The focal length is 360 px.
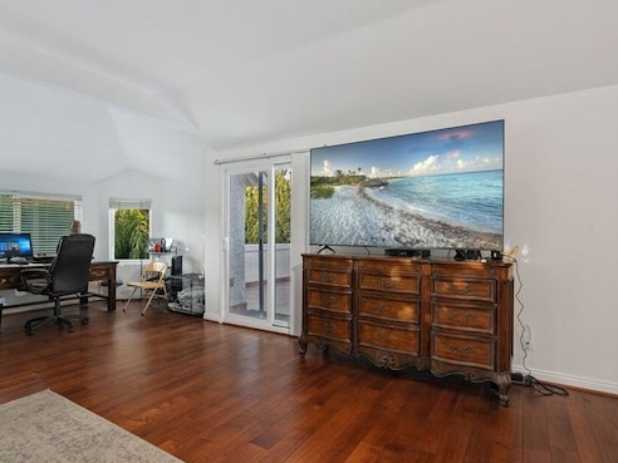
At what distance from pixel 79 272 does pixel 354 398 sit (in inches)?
158

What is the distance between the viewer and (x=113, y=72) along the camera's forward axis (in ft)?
11.0

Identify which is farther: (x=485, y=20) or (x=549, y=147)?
(x=549, y=147)

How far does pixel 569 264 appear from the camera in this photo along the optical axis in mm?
3005

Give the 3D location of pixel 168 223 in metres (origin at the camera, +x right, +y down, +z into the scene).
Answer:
(-2.65, -0.14, 6.60)

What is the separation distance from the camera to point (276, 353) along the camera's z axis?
12.1ft

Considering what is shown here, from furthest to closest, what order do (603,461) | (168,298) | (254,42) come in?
(168,298), (254,42), (603,461)

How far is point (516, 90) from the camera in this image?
10.1 feet

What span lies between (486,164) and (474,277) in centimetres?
92

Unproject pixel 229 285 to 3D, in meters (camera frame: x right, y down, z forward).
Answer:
(-1.12, 0.75, 4.92)

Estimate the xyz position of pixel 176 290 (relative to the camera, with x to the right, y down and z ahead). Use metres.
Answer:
(-2.20, 0.98, 5.78)

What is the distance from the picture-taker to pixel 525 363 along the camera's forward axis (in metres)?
3.13

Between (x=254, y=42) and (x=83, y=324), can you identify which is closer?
(x=254, y=42)

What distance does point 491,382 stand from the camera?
8.85ft

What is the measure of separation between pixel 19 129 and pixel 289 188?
3.72 m

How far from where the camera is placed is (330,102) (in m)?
3.63

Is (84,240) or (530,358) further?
(84,240)

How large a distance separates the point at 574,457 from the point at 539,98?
2633 mm

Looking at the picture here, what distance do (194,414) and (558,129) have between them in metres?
3.57

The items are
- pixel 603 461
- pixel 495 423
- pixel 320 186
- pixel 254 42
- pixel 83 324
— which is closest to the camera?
pixel 603 461

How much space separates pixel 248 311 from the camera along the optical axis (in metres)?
4.80

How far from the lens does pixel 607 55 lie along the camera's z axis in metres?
2.67

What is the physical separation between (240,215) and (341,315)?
2235mm
